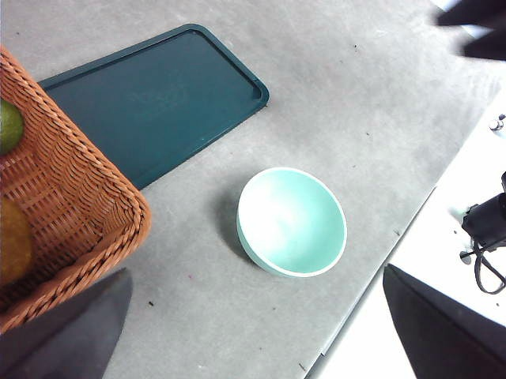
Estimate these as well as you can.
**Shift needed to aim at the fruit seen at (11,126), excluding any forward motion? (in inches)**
8.5 to the left, 0.5 up

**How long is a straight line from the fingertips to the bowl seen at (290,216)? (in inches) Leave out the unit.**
12.2

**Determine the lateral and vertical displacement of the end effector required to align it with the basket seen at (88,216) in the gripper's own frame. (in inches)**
6.3 to the left, 2.8 down

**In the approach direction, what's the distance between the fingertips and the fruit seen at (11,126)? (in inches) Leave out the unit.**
8.2

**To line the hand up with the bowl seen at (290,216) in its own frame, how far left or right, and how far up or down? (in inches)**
1.5 to the right, 4.3 down

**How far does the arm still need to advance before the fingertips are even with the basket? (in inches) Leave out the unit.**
8.0

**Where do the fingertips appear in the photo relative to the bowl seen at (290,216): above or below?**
below

